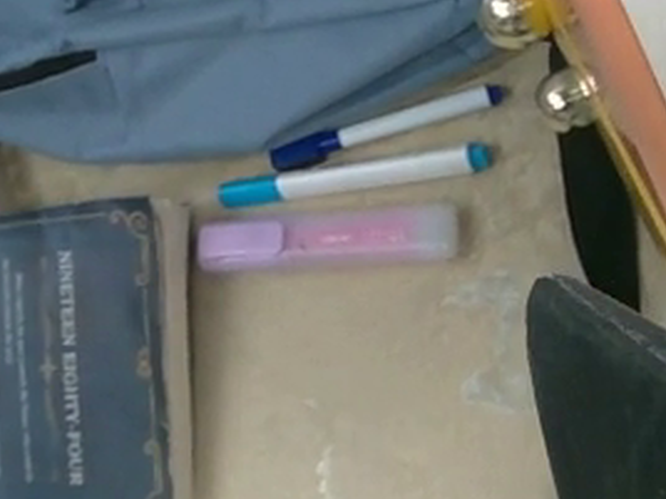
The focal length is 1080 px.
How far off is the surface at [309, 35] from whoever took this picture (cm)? 46 cm
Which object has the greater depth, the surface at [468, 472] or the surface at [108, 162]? The surface at [108, 162]
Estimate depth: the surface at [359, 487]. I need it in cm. 45 cm
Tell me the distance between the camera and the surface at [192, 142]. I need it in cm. 49 cm
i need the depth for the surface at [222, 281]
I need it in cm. 49 cm
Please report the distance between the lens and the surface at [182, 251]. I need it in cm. 48 cm
